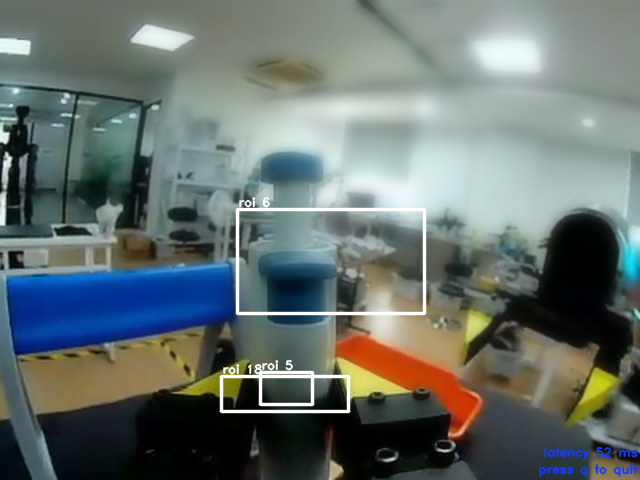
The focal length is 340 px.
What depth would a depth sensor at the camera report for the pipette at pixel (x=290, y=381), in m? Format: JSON {"result_m": 0.08}
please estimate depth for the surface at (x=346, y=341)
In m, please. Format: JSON {"result_m": 0.65}
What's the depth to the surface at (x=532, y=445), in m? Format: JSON {"result_m": 0.45}
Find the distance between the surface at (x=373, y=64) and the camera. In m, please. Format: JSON {"result_m": 3.49}
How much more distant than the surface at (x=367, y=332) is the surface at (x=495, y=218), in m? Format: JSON {"result_m": 1.98}
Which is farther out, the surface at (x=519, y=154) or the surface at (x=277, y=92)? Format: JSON {"result": "surface at (x=277, y=92)"}
